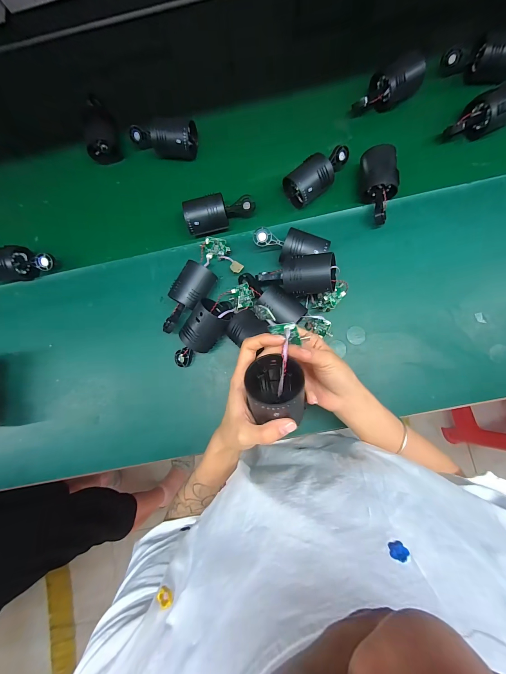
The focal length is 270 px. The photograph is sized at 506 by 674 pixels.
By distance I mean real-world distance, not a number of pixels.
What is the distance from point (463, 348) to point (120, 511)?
2.927ft

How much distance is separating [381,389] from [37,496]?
2.355 ft

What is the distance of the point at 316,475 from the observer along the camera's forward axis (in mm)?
290

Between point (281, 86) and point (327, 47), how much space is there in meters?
0.149

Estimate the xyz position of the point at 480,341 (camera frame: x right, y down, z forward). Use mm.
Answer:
(352, 7, 422)

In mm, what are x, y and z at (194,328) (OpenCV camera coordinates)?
(-85, -12, 395)

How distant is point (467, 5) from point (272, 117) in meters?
0.518

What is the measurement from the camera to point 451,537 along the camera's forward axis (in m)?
0.203

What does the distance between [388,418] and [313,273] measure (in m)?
0.206

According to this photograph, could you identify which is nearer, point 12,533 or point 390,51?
point 12,533

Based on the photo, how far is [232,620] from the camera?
183mm

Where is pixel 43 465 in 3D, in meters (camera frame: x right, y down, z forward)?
(-0.369, 0.227, 0.480)

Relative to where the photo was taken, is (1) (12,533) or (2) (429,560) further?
(1) (12,533)

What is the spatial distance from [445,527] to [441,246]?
0.411m

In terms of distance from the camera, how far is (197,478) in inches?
13.35

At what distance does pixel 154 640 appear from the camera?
19.4cm

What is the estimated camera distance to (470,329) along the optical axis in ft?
1.401

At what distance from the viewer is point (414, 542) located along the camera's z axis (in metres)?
0.202

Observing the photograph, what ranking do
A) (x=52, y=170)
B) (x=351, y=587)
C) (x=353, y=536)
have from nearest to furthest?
(x=351, y=587) < (x=353, y=536) < (x=52, y=170)

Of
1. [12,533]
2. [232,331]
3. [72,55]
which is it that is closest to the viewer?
[232,331]

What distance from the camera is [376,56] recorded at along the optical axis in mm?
746

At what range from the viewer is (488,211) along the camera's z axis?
45.5 centimetres

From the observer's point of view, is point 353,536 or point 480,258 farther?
point 480,258
